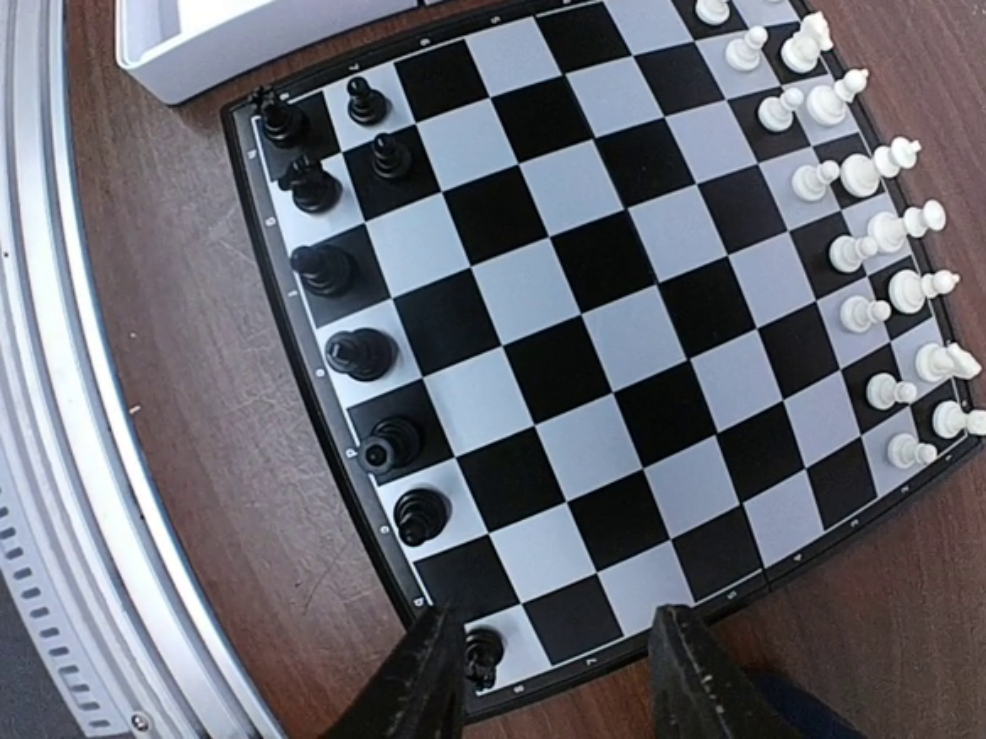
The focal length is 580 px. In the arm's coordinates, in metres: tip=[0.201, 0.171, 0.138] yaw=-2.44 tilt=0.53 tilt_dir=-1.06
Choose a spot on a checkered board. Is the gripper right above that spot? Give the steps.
Checkered board: at (601, 284)
Going straight down, the gripper lands at: (522, 511)
Gap right in the picture ≈ 0.031 m
Gap up in the picture ≈ 0.084 m
Picture right, in the arm's axes = (cos(yaw), sin(yaw)) = (cos(-2.44), sin(-2.44)) = (-0.764, -0.645)
Picture up, in the arm's axes = (-sin(yaw), cos(yaw)) = (0.645, -0.764)
Move = gap right × picture right + gap up × picture up = 0.031 × (-0.764, -0.645) + 0.084 × (0.645, -0.764) = (0.030, -0.084) m
New position = tip + move = (0.201, 0.171) + (0.030, -0.084) = (0.231, 0.087) m
Length of the move = √(0.030² + (-0.084)²) = 0.089 m
Lined up (within 0.02 m)? 0.089 ≥ 0.02, so no
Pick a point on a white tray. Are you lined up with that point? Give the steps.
White tray: at (215, 4)
Going straight down, the gripper lands at: (522, 511)
Gap right in the picture ≈ -0.154 m
Gap up in the picture ≈ 0.232 m
Picture right, in the arm's axes = (cos(yaw), sin(yaw)) = (cos(-2.44), sin(-2.44)) = (-0.764, -0.645)
Picture up, in the arm's axes = (-sin(yaw), cos(yaw)) = (0.645, -0.764)
Move = gap right × picture right + gap up × picture up = -0.154 × (-0.764, -0.645) + 0.232 × (0.645, -0.764) = (0.267, -0.078) m
New position = tip + move = (0.201, 0.171) + (0.267, -0.078) = (0.468, 0.093) m
Length of the move = √(0.267² + (-0.078)²) = 0.278 m
Lined up (within 0.02 m)? 0.278 ≥ 0.02, so no
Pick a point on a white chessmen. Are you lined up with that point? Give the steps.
White chessmen: at (774, 110)
Going straight down, the gripper lands at: (522, 511)
Gap right in the picture ≈ 0.108 m
Gap up in the picture ≈ 0.160 m
Picture right, in the arm's axes = (cos(yaw), sin(yaw)) = (cos(-2.44), sin(-2.44)) = (-0.764, -0.645)
Picture up, in the arm's axes = (-sin(yaw), cos(yaw)) = (0.645, -0.764)
Move = gap right × picture right + gap up × picture up = 0.108 × (-0.764, -0.645) + 0.160 × (0.645, -0.764) = (0.021, -0.192) m
New position = tip + move = (0.201, 0.171) + (0.021, -0.192) = (0.222, -0.021) m
Length of the move = √(0.021² + (-0.192)²) = 0.193 m
Lined up (within 0.02 m)? 0.193 ≥ 0.02, so no
